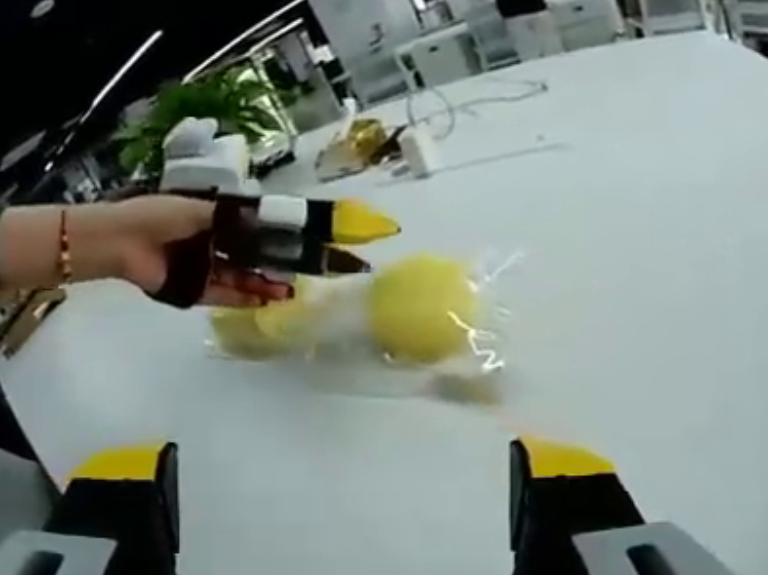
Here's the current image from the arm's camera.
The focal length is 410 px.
Which is safer from a crop that removes the top part of the photo, the round yellow silicone block @ 423,301 or the potted plant? The round yellow silicone block
If pixels are streamed from the bottom row upward, does the potted plant arrive after the round yellow silicone block @ 423,301? Yes
For someone opposite the camera, to bring the round yellow silicone block @ 423,301 closer to the potted plant, should I say move it to your right or left? Right
Which way should a virtual pan shift the view, left or right, so that the potted plant drifts toward the edge? Right
